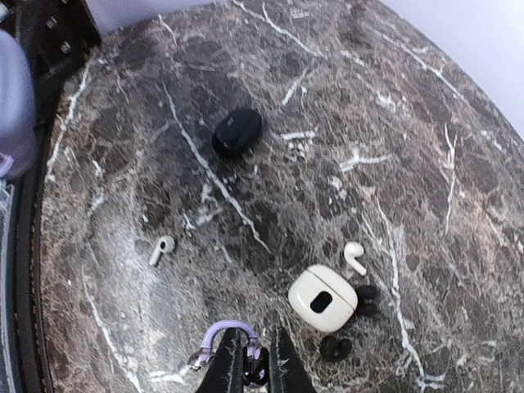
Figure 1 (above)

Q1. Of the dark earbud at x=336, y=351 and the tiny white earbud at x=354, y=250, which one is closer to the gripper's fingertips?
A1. dark earbud

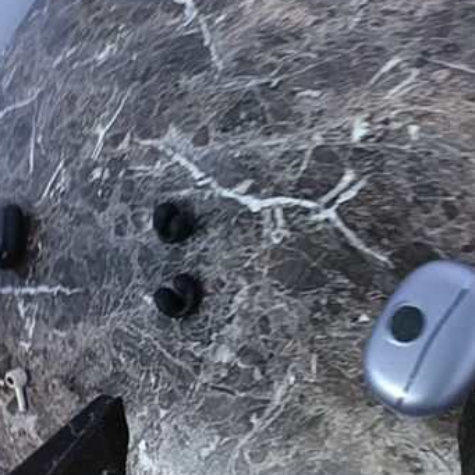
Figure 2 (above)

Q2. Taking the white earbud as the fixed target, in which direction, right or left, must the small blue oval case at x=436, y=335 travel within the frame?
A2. left

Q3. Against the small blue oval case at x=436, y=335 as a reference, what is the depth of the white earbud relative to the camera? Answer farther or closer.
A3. farther

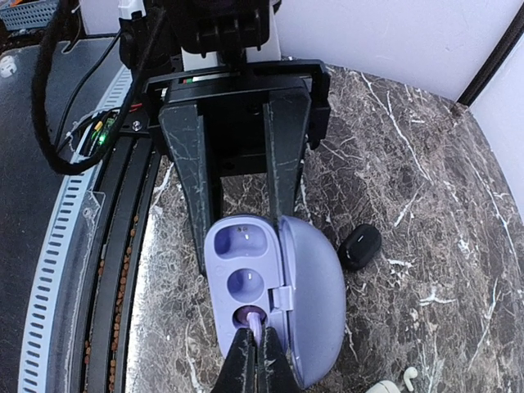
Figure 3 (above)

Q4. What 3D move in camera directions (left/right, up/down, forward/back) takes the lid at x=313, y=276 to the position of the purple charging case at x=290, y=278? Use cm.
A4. left by 0.7; down by 0.2; forward by 0.6

